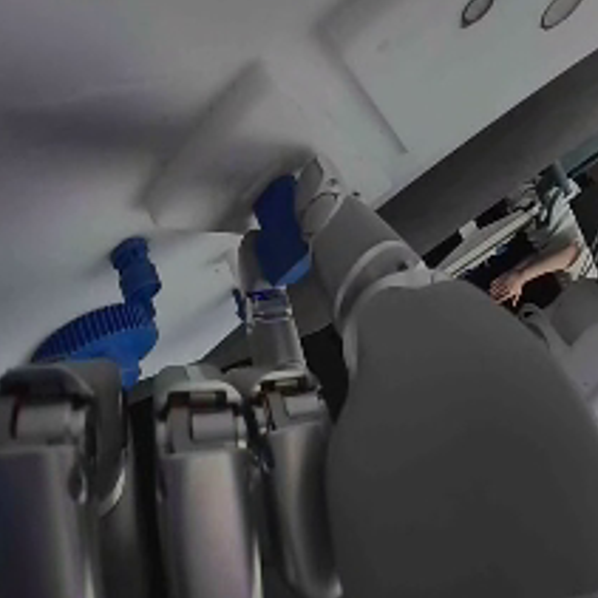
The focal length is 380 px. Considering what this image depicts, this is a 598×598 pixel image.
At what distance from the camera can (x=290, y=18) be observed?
8.4 cm

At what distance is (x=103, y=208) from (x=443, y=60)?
11.5cm

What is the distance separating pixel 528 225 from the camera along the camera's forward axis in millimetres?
1317

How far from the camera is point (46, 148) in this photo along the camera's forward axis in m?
0.075

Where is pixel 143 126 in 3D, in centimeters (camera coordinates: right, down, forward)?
(-4.0, -3.5, 8.9)

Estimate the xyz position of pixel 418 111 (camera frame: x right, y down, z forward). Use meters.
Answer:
(0.046, -0.061, 0.141)

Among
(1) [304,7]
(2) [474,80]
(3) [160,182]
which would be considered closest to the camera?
(1) [304,7]

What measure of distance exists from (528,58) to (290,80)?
0.393ft

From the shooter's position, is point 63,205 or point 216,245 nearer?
point 63,205

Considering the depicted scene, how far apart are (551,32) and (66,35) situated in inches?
6.79

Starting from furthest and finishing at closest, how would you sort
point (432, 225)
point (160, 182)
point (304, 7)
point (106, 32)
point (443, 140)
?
point (432, 225)
point (443, 140)
point (160, 182)
point (304, 7)
point (106, 32)

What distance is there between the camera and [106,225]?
11.1 centimetres

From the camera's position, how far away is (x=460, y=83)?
135 millimetres

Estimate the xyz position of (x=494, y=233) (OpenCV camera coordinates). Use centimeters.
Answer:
(75.7, -21.4, 134.4)

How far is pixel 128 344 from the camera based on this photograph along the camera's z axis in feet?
0.520

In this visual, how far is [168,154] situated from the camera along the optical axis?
103mm

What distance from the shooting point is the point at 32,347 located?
138 millimetres

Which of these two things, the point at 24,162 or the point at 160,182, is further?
the point at 160,182

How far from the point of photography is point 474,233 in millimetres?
1393

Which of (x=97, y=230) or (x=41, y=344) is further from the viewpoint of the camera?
(x=41, y=344)

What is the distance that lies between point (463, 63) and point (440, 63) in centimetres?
1.4

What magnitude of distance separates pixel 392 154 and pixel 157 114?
0.120m

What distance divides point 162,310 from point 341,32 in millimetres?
142
